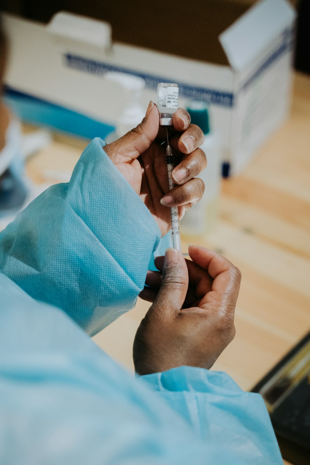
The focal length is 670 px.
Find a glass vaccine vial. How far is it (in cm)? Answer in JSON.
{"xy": [167, 102], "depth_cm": 52.0}
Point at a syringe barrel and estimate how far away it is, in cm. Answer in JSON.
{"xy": [172, 209], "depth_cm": 56.2}
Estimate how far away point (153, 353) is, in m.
0.49
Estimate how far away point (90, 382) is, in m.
0.39
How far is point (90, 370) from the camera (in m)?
0.40
